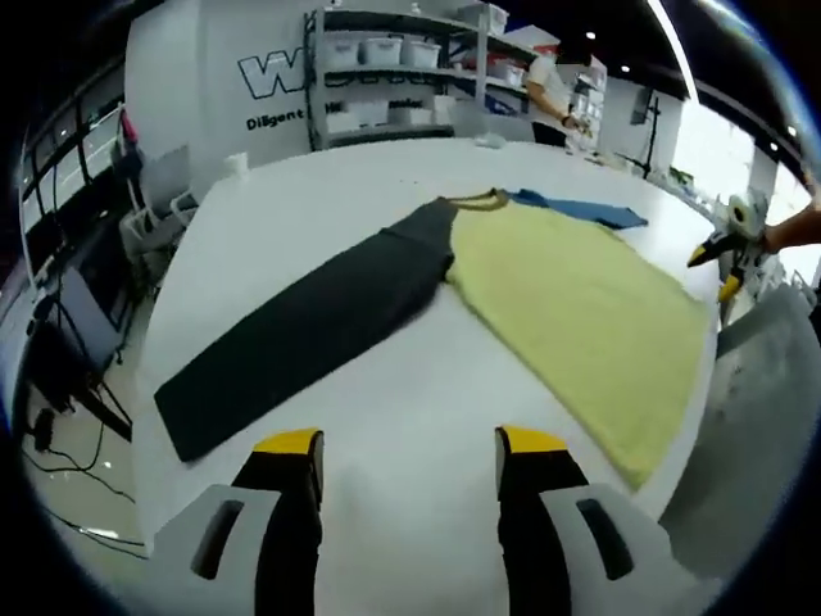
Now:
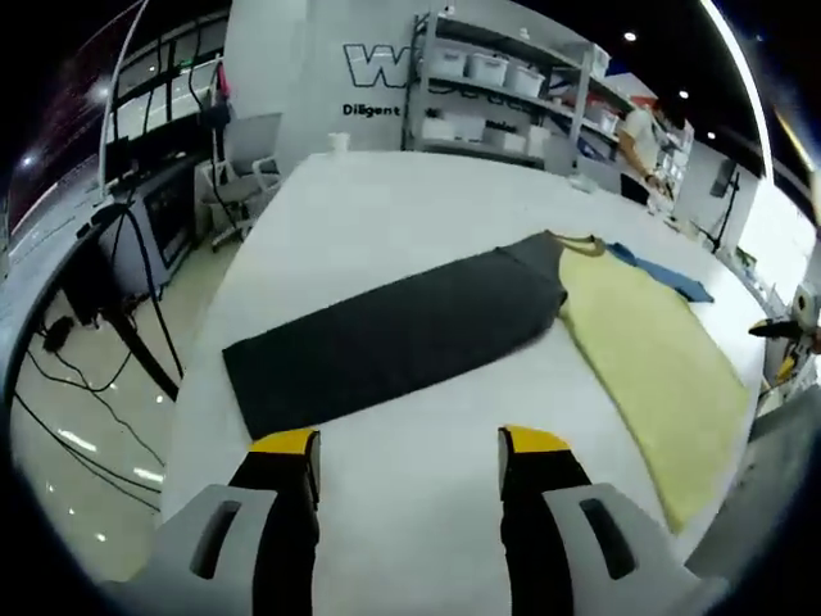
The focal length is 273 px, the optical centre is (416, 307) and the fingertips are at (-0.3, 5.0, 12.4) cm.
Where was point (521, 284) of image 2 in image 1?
[402, 260]
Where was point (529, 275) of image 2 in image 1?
[410, 248]
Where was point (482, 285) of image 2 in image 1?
[361, 271]
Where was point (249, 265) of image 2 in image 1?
[167, 310]
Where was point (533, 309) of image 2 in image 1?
[409, 283]
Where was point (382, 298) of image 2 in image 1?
[274, 309]
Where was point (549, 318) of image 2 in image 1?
[432, 287]
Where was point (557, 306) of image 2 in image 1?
[440, 272]
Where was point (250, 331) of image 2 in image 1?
[174, 371]
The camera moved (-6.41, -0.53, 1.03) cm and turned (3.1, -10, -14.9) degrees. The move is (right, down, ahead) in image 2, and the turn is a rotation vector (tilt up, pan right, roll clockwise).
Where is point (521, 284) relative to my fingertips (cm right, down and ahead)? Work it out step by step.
In image 1: (402, 260)
Lens distortion: too large to triangulate
Depth ≈ 27.2 cm
Right of the camera ≈ 11.1 cm
Down from the camera ≈ -2.4 cm
From the fingertips = (right, down, depth) − fingertips = (11.1, -2.4, 27.2) − (-0.3, 5.0, 12.4) = (11.4, -7.4, 14.8) cm
Is that point where the fingertips would close? no
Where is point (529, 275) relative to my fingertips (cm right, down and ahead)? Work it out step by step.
In image 1: (410, 248)
Lens distortion: too large to triangulate
Depth ≈ 28.7 cm
Right of the camera ≈ 12.7 cm
Down from the camera ≈ -3.6 cm
From the fingertips = (right, down, depth) − fingertips = (12.7, -3.6, 28.7) − (-0.3, 5.0, 12.4) = (13.0, -8.6, 16.3) cm
Is that point where the fingertips would close? no
